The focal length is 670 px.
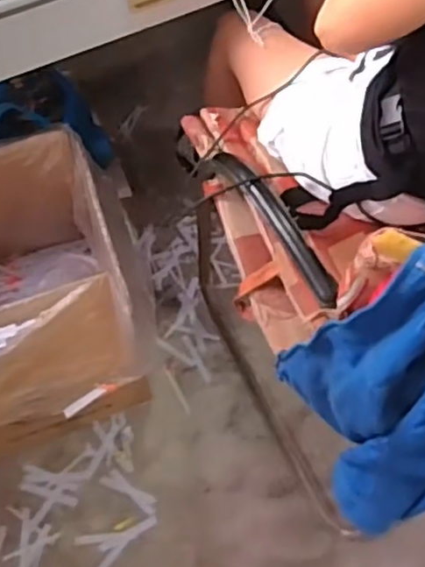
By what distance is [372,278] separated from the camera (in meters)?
0.625

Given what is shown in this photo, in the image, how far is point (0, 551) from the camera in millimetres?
1398

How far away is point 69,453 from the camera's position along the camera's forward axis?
1.451m

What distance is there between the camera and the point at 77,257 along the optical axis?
4.759 feet

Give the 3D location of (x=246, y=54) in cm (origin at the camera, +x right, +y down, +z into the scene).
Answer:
(5.9, -39.7, 111.0)

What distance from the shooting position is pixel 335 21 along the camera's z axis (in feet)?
2.399

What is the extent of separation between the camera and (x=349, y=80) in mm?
929

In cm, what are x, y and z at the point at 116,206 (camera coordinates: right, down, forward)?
(-17.6, -14.7, 122.6)

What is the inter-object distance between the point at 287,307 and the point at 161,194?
792mm

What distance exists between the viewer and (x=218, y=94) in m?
1.262

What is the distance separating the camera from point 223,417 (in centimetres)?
147.1

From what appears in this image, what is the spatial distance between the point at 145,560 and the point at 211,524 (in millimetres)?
138

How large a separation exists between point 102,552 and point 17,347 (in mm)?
500

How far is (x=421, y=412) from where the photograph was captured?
664 mm

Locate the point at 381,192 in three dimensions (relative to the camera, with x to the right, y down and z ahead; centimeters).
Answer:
(22.7, -12.7, 90.2)

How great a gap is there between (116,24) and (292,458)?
91.0 centimetres
